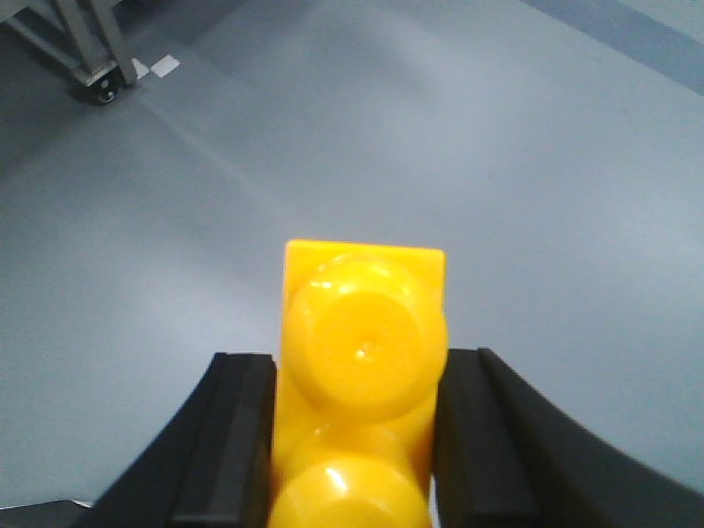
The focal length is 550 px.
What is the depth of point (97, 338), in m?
1.102
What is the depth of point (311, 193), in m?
1.301
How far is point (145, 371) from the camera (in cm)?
108.0
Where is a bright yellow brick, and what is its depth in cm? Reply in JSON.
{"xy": [363, 340], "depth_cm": 9.9}
